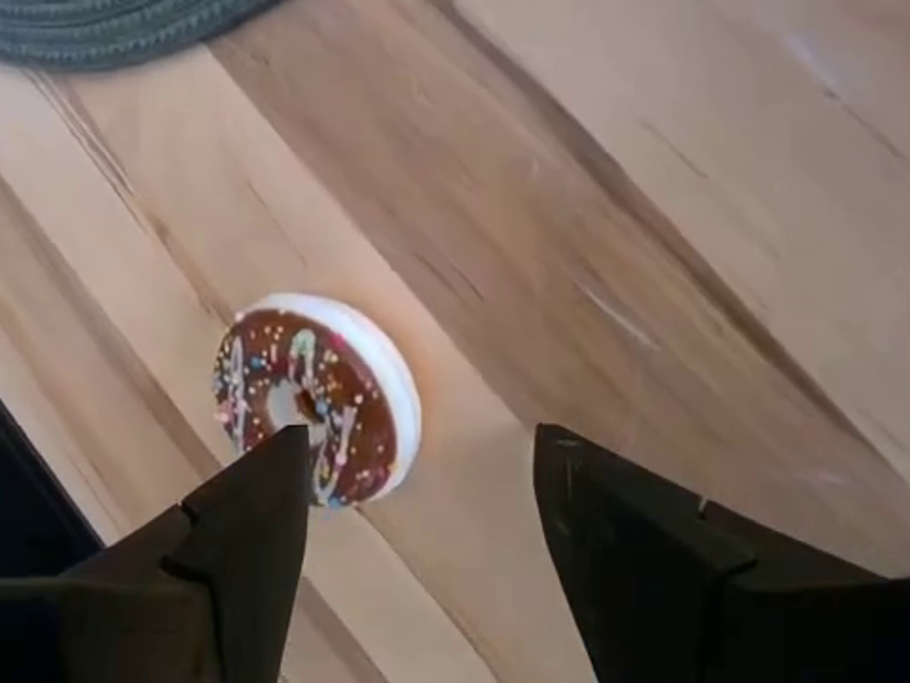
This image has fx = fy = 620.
[request] What depth does the camera see the cream donut at (311, 370) at? Round it.
[reply] 5 inches.
[request] Tell me if the cream donut at (311, 370) is further right than the fingers.
[reply] No.
